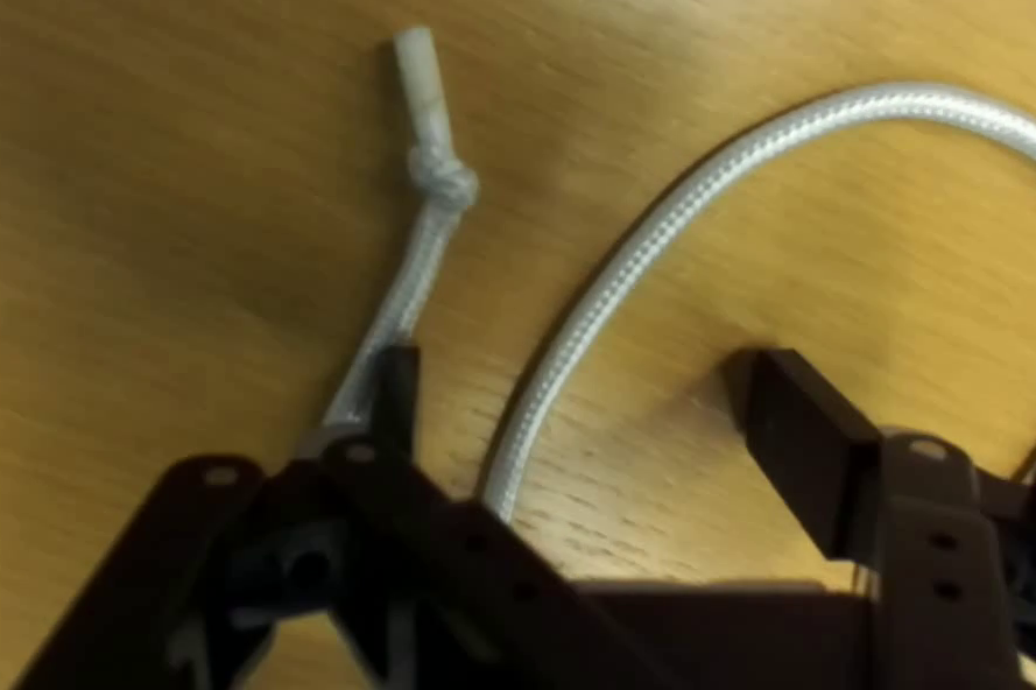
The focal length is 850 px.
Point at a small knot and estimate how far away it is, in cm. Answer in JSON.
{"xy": [443, 175], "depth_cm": 15.4}
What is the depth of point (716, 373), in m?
0.169
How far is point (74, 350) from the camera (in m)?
0.163
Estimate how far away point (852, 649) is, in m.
0.086
